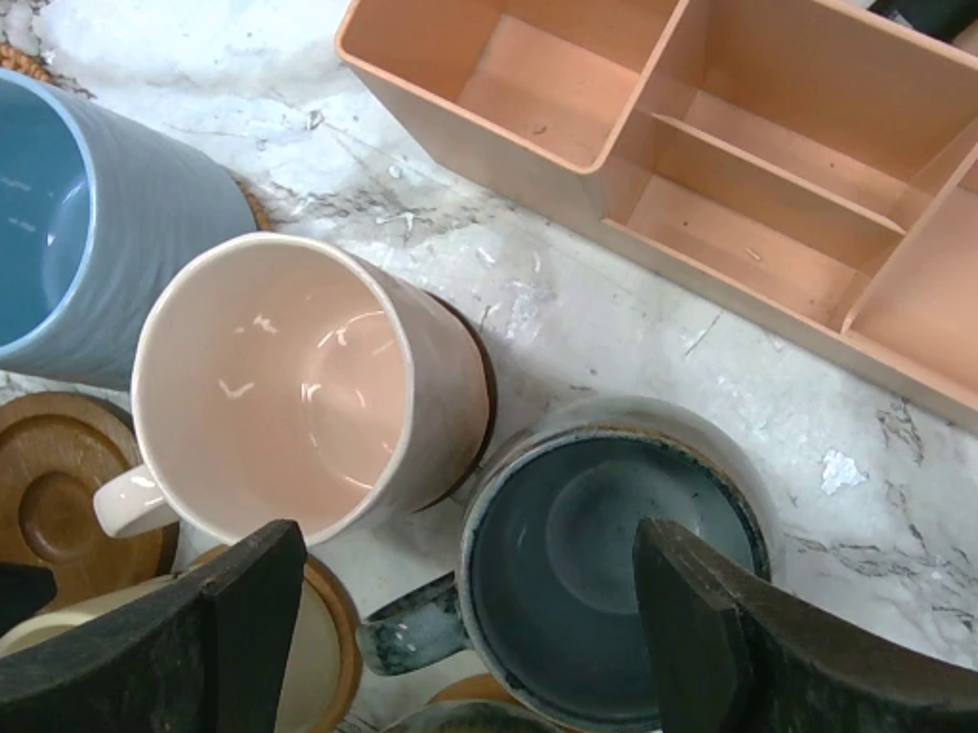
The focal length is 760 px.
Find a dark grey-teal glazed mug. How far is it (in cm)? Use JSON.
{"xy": [539, 594], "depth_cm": 23.3}
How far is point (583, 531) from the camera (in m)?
0.271
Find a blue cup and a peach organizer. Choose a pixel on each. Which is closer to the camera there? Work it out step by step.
Blue cup: at (46, 216), depth: about 30.3 cm
Peach organizer: at (877, 189), depth: about 24.9 cm
Comparison: 24.9 < 30.3
Answer: peach organizer
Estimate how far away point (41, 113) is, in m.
0.244
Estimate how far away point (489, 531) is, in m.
0.205
